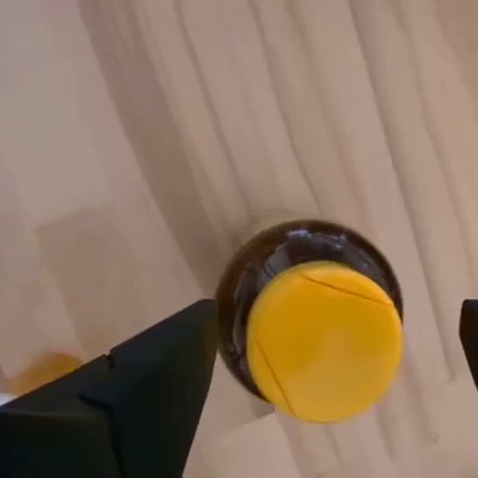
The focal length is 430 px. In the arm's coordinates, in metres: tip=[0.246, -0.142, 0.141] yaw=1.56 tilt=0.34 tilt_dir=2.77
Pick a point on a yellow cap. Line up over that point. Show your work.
Yellow cap: at (323, 320)
Going straight down, the gripper lands at: (333, 303)
Gap right in the image: about -0.003 m
Gap up in the image: about -0.005 m
Image right, in the arm's axes = (cos(yaw), sin(yaw)) = (cos(1.56), sin(1.56)) = (0.011, 1.000)
Image up, in the arm's axes = (-sin(yaw), cos(yaw)) = (-1.000, 0.011)
Move = gap right * image right + gap up * image up = -0.003 * (0.011, 1.000) + (-0.005) * (-1.000, 0.011) = (0.005, -0.003) m
Target = tip + move = (0.246, -0.142) + (0.005, -0.003) = (0.251, -0.145) m
Length of the move = sqrt(0.005^2 + (-0.003)^2) = 0.006 m
Lined up before the move (within 0.02 m)? 0.006 < 0.02, so yes
